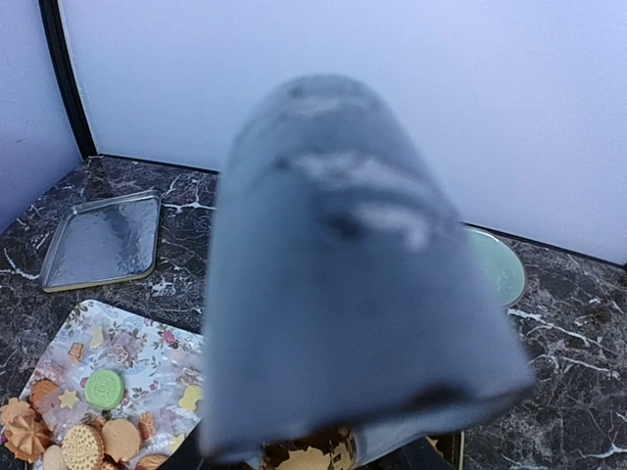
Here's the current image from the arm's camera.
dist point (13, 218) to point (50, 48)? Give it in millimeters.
Roughly 359 mm
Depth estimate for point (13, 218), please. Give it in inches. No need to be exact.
Roughly 20 in
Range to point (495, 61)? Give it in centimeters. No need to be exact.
Roughly 34 cm
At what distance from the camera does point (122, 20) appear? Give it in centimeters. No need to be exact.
Roughly 44 cm
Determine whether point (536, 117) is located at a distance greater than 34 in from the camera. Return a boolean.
False
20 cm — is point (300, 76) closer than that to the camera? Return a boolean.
False
